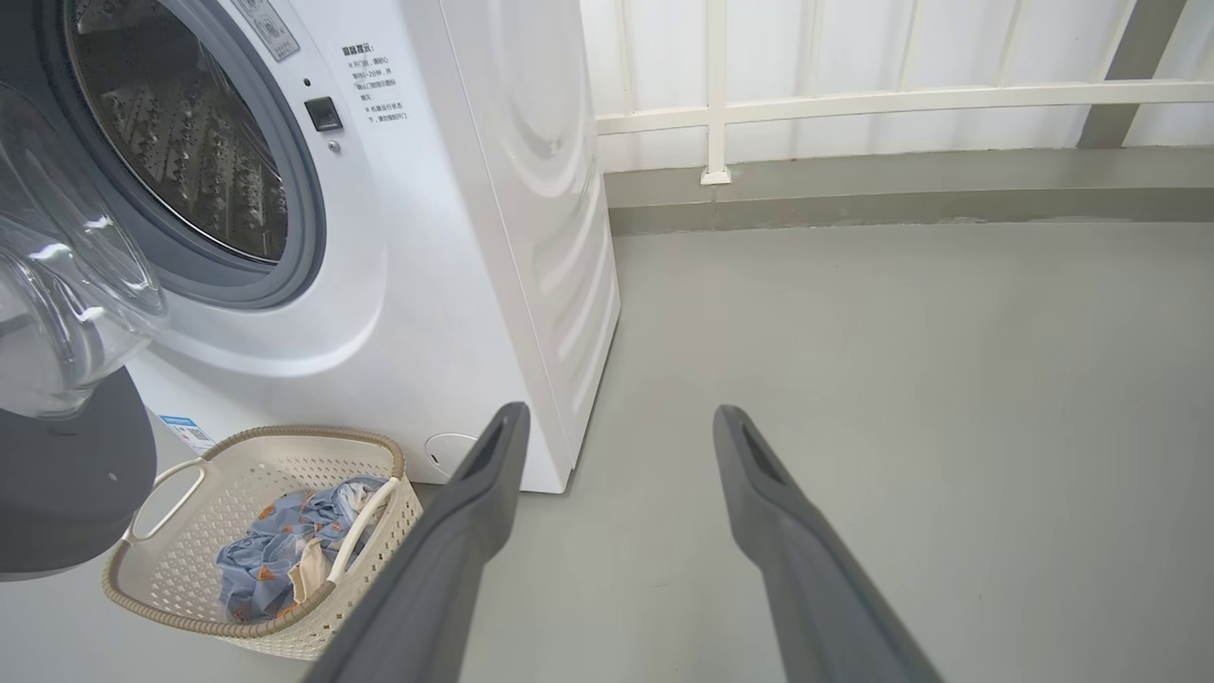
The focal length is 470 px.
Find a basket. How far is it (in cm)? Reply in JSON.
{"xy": [271, 461], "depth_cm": 58.6}
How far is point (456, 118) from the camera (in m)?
0.33
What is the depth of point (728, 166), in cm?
120.2
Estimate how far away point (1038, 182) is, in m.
0.93
